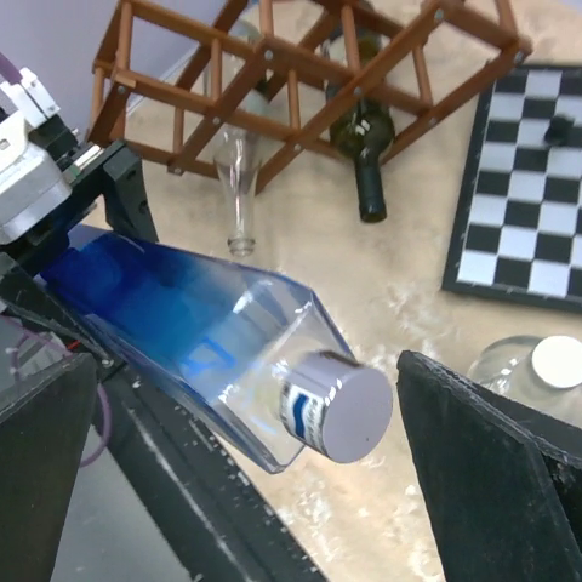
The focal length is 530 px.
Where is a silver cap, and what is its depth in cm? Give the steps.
Location: (342, 408)
Endpoints: (285, 380), (384, 430)
Size in the image = √((384 - 285)² + (430 - 380)²) = 111 px
True size ≈ 4.3 cm
Distance = focal length · true size / size in the image = 530 · 4.3 / 111 = 20.5 cm
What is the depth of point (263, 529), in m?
0.556
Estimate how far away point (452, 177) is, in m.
0.640
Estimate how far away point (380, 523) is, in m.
0.533
